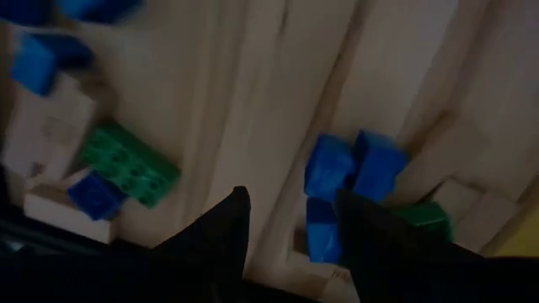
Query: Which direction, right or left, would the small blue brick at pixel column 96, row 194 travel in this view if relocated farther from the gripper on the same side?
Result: Left.
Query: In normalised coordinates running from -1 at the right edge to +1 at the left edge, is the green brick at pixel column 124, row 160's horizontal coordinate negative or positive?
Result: Positive.
